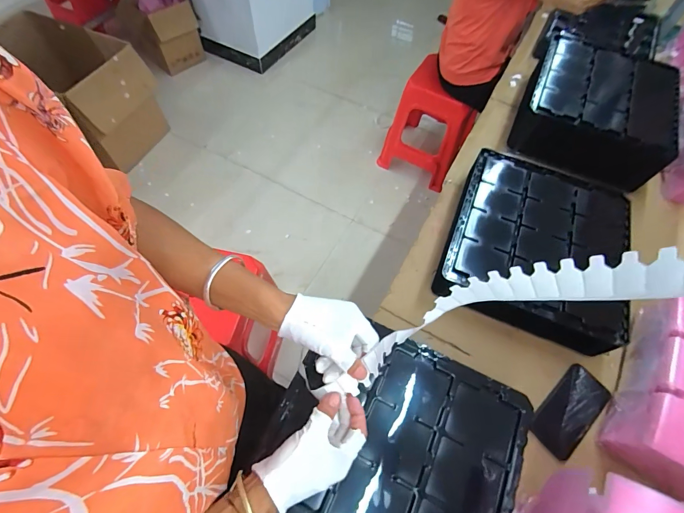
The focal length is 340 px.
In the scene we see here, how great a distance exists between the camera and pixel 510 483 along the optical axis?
0.459m

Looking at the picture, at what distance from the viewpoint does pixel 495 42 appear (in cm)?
123.0

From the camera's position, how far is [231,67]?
2.173 metres

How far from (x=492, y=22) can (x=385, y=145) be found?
69.6cm

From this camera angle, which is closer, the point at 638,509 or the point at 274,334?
the point at 638,509

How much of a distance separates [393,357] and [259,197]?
1.359m

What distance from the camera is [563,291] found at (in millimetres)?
256

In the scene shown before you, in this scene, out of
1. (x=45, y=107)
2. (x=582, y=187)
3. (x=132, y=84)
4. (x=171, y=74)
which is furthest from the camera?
(x=171, y=74)

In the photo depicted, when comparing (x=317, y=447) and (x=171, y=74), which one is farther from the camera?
(x=171, y=74)

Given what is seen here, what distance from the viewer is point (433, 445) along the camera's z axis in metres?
0.482

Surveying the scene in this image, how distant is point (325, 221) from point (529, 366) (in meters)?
1.189

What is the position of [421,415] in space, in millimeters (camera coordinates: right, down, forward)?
(116, 233, 498)

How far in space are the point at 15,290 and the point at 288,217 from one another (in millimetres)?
1503

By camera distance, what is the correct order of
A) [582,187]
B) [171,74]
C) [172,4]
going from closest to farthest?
[582,187] → [172,4] → [171,74]

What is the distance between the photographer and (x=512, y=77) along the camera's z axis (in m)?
1.085

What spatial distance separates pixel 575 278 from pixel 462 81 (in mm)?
1331

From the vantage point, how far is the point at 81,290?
0.214 meters

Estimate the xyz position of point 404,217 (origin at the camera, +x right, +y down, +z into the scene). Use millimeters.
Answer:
(304, -190, 1651)

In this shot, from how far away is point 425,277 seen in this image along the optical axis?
0.720 metres

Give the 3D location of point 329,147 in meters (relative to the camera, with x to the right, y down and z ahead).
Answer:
(-0.070, -0.619, 1.931)

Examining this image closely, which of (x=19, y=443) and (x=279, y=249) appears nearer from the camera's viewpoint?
(x=19, y=443)

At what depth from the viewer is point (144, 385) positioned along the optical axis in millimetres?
244

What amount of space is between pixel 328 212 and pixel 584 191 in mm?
1131
